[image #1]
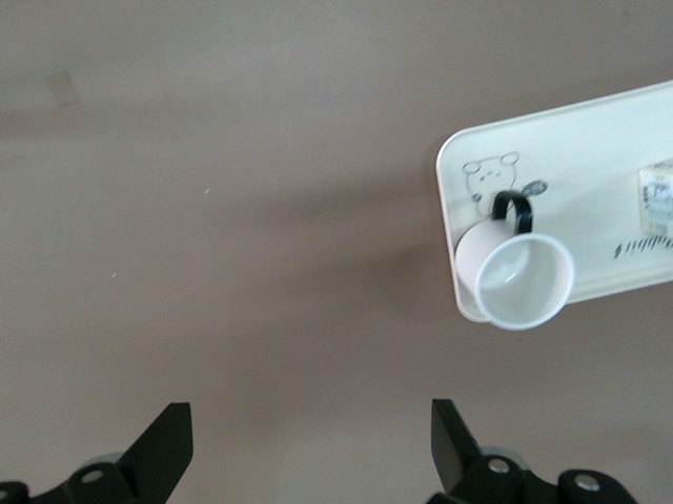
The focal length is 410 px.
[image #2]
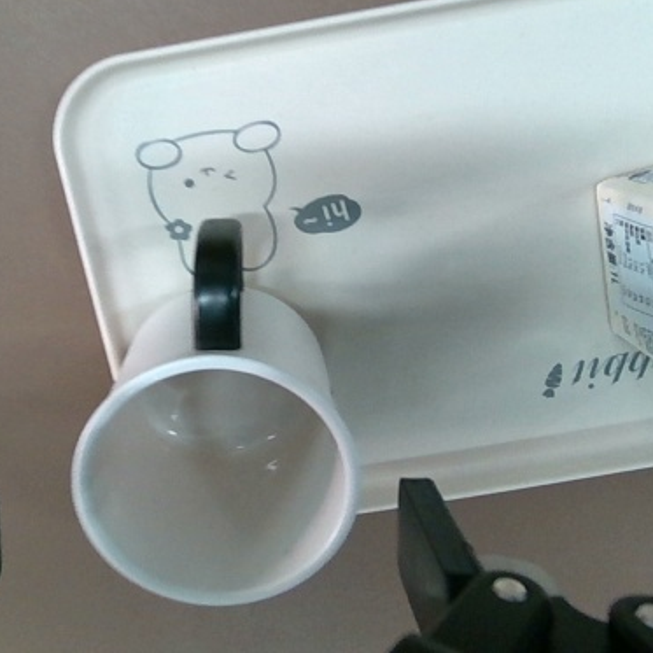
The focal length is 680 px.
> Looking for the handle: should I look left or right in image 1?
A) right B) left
A) right
